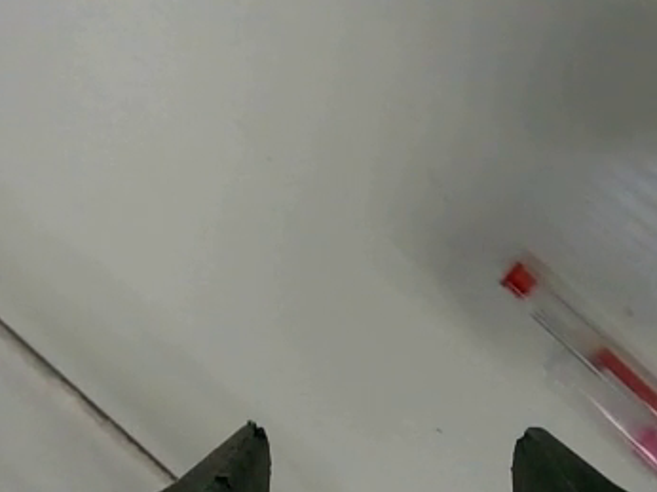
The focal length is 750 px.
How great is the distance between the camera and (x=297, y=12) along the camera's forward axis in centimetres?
21.2

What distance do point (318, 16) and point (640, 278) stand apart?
4.30 inches

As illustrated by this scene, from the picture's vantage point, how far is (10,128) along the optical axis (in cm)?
31.5

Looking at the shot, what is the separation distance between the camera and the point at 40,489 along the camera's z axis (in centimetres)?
45.9

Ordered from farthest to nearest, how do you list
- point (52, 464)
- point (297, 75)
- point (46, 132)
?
point (52, 464)
point (46, 132)
point (297, 75)

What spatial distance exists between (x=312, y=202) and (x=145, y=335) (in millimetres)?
125

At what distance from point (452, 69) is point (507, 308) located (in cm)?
6.8

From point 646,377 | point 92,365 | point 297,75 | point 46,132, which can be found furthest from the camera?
point 92,365

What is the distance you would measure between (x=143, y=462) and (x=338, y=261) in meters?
0.19

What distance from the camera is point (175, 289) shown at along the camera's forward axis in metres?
0.30

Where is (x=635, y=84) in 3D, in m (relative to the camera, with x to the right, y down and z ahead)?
(0.069, -0.036, 0.166)

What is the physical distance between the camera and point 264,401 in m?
0.30

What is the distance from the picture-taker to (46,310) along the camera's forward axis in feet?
1.20

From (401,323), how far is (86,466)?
249mm

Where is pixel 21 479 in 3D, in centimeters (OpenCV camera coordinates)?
(-19.0, 14.6, 47.0)

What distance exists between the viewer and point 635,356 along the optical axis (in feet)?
0.63

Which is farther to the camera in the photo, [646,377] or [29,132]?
[29,132]

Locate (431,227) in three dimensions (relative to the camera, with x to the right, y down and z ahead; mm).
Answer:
(30, -5, 215)

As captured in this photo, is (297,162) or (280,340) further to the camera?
(280,340)

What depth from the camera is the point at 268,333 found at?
0.909 ft

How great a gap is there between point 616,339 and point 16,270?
0.28 metres

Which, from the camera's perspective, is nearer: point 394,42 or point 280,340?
point 394,42

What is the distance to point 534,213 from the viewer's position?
0.19 meters
